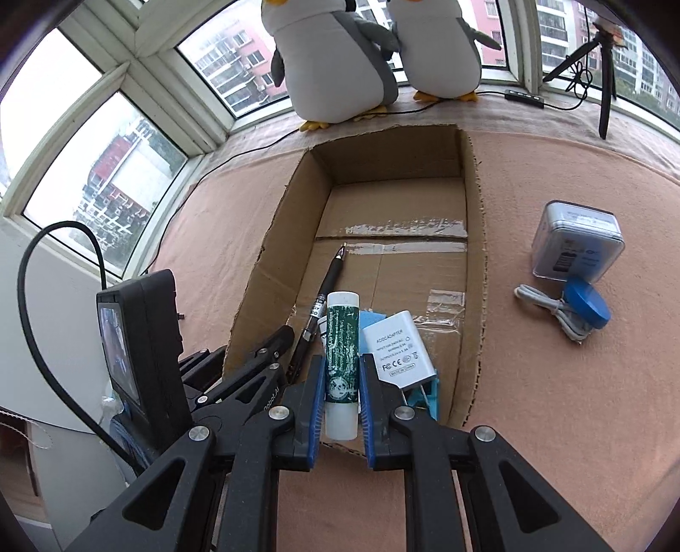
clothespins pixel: Not in this picture
the green-labelled white lip balm tube depth from viewpoint: 114 mm
sensor-to-pixel (299,364) distance: 213 mm
spatial distance pixel (288,128) to pixel (505,172): 401 mm
